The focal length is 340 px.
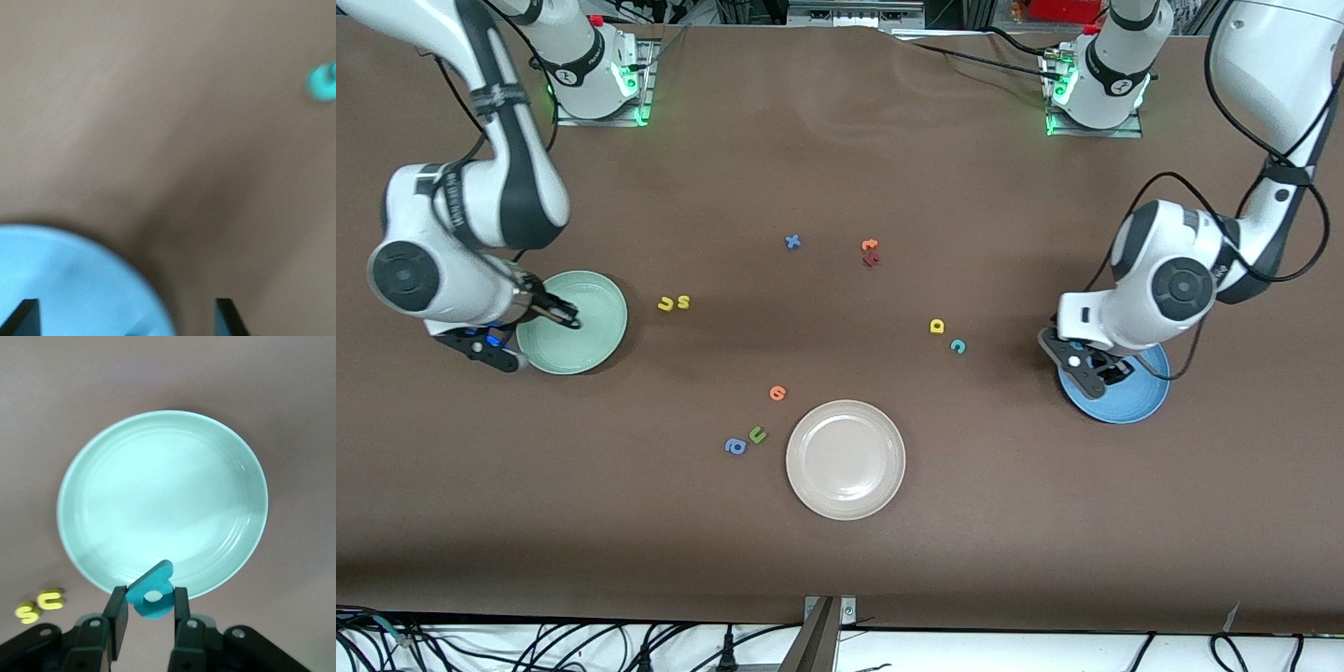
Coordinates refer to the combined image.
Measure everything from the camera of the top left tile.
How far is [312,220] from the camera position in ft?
0.773

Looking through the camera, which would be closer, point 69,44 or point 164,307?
point 69,44

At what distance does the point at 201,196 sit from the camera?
22.4 cm

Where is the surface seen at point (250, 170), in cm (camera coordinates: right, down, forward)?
(5.4, 0.2, 22.7)

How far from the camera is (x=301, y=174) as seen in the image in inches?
9.10

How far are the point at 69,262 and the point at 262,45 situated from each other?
7.28 inches

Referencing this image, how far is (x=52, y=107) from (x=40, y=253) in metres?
0.092

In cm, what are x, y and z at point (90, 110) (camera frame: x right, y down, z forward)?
(-4.8, -3.6, 21.0)

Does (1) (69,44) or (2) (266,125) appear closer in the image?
(1) (69,44)

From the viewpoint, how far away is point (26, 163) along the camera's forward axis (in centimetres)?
20.8

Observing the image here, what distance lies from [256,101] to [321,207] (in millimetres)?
86

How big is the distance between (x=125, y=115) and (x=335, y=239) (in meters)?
0.169

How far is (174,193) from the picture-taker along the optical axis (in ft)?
0.728

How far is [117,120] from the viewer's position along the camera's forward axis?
212mm

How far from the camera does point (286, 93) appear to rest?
22.4 cm

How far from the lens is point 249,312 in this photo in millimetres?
237

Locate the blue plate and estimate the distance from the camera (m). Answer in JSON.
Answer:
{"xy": [64, 291], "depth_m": 0.213}
